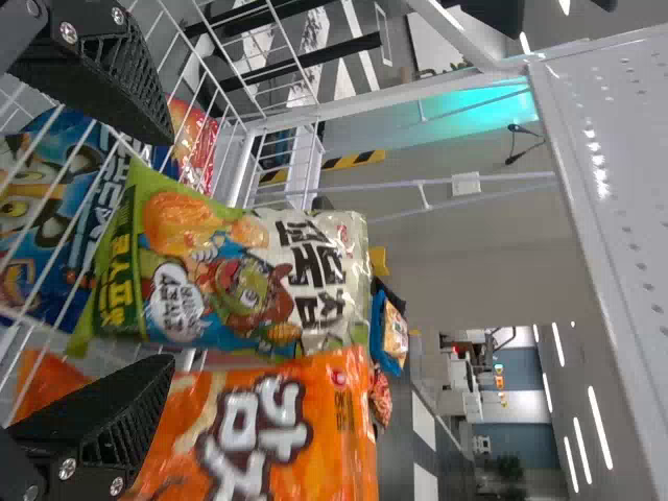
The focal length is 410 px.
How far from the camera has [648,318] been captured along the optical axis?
268 millimetres

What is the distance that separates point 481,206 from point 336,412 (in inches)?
59.38

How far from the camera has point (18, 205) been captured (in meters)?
0.372

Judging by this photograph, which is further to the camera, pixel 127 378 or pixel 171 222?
pixel 171 222

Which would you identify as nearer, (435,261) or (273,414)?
(273,414)

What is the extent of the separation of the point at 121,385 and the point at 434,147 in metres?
1.991

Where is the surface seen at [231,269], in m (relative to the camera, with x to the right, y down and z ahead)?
(-0.080, 0.016, 0.305)

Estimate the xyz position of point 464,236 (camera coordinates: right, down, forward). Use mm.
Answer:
(515, -48, 1679)

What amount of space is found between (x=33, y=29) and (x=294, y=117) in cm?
45.3

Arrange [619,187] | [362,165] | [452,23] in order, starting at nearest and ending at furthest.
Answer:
[619,187] < [452,23] < [362,165]

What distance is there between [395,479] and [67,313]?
482.4cm

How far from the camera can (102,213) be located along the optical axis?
37.6 centimetres

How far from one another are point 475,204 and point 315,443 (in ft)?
5.018

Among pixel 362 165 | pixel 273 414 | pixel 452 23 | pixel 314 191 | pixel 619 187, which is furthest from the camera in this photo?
pixel 362 165

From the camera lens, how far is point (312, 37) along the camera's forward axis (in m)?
3.635

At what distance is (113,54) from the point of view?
0.110 meters

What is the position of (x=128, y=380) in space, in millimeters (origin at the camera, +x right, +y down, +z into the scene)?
(-70, 44, 136)

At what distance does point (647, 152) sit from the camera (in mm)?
334

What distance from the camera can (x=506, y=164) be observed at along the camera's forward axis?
172.9cm

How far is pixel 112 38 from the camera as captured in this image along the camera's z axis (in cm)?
11.0

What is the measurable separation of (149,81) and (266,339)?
215mm

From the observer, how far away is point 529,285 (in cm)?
176.1

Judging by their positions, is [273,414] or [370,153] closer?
[273,414]
